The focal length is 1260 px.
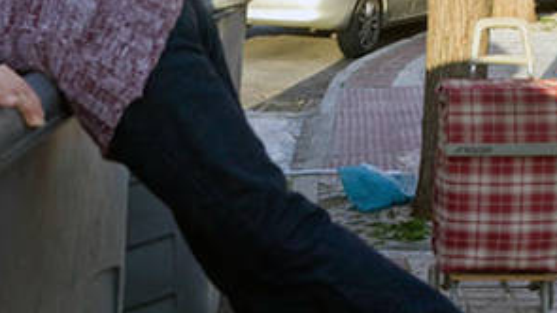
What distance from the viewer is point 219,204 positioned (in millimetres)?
2274

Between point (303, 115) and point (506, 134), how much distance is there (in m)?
4.92

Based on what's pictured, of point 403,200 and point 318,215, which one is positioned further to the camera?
point 403,200

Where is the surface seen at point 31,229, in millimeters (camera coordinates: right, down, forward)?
(-431, 126, 2163)

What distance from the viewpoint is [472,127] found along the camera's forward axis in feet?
15.3

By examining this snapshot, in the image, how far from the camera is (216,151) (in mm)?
2251

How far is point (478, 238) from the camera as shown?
476 cm

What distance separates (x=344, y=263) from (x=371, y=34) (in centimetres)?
1108

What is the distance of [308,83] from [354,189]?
4.86m

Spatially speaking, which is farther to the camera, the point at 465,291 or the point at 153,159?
the point at 465,291

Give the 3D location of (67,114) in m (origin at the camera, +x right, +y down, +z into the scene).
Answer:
(-0.38, -0.08, 2.26)

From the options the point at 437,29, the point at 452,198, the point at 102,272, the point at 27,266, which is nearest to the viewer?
the point at 27,266

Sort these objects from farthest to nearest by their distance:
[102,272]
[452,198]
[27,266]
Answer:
1. [452,198]
2. [102,272]
3. [27,266]

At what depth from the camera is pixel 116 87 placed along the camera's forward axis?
88.0 inches

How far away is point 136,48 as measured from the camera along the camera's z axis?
2.25 meters

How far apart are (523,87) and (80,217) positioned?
2.50m

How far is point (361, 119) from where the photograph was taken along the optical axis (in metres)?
9.14

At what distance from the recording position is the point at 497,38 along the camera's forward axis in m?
13.4

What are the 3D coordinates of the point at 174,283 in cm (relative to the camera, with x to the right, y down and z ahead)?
(-38, 47, 459)

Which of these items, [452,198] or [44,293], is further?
[452,198]

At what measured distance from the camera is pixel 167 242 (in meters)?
4.52

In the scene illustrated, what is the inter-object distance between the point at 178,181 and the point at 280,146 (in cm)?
619

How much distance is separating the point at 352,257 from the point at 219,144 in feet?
1.13
